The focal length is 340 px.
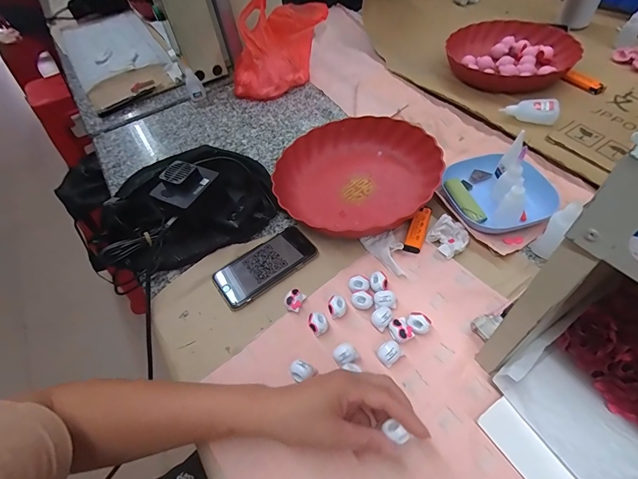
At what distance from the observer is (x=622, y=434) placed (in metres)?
0.30

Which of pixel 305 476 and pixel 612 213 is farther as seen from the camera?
pixel 305 476

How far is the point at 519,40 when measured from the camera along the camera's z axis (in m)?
0.77

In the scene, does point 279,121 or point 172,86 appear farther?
point 172,86

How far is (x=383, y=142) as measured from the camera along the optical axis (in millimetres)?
582

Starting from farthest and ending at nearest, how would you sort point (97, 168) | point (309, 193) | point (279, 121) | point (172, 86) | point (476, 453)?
point (97, 168)
point (172, 86)
point (279, 121)
point (309, 193)
point (476, 453)

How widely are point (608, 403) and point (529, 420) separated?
0.07 metres

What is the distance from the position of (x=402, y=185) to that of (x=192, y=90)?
56.6 centimetres

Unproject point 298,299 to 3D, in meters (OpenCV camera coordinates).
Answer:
(-0.024, 0.073, 0.416)

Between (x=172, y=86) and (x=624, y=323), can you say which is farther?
(x=172, y=86)

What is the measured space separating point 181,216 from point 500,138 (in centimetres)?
53.6

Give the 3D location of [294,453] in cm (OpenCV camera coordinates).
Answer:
(-2.4, 21.2, 33.7)

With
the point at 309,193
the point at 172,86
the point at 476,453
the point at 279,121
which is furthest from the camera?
the point at 172,86

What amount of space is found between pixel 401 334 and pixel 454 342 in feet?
0.21

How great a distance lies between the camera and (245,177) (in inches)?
20.15

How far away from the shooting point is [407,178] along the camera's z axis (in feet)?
1.73

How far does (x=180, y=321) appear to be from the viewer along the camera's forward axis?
17.18 inches

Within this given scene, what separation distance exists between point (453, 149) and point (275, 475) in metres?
0.54

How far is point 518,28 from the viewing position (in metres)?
0.77

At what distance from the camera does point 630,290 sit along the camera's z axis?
0.37 metres

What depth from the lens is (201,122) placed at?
2.378 ft

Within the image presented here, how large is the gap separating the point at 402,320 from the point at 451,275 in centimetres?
9.8

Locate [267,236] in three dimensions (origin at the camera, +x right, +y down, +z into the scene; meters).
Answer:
(-0.075, -0.004, 0.496)
